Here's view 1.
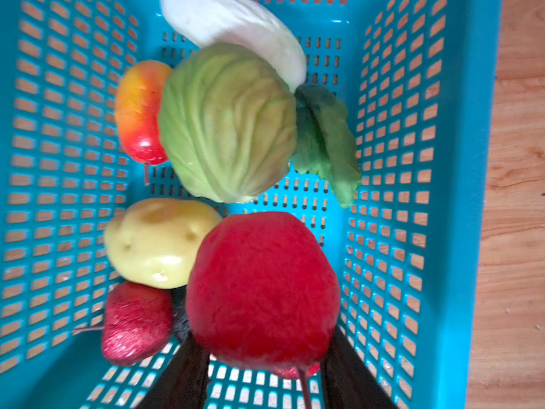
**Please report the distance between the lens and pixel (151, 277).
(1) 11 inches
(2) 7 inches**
2

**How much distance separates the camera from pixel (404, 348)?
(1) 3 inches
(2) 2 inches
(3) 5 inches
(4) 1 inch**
3

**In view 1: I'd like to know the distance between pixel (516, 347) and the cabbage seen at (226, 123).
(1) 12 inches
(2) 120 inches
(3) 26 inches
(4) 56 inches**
1

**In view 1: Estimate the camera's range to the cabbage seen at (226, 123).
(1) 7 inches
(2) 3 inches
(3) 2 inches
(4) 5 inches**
4

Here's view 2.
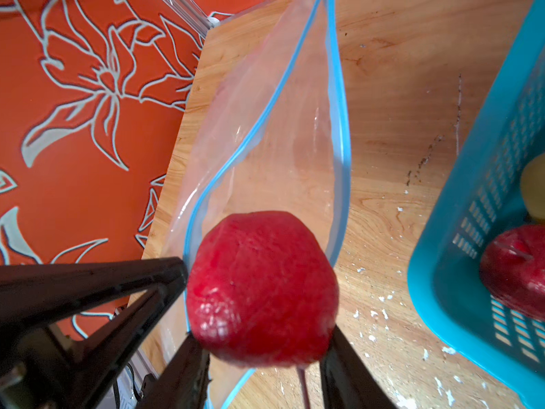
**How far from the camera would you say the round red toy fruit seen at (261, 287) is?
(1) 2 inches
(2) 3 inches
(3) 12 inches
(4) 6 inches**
2

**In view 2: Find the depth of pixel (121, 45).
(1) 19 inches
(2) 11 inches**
1

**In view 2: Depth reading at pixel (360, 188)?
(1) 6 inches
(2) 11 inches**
2

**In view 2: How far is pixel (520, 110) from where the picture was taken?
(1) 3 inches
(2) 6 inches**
2

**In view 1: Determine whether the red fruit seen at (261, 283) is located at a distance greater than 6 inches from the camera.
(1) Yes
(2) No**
2

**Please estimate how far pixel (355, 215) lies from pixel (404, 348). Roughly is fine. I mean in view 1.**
4 inches

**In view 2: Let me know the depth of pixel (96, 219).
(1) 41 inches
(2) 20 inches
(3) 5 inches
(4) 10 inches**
2

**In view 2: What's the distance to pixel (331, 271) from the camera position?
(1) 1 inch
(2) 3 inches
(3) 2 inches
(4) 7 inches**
2

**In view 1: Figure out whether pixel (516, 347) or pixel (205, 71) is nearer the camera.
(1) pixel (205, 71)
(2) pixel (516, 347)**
1

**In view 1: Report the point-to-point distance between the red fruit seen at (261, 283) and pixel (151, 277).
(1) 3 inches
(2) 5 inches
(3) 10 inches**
2

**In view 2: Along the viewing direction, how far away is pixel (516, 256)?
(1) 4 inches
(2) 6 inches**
2

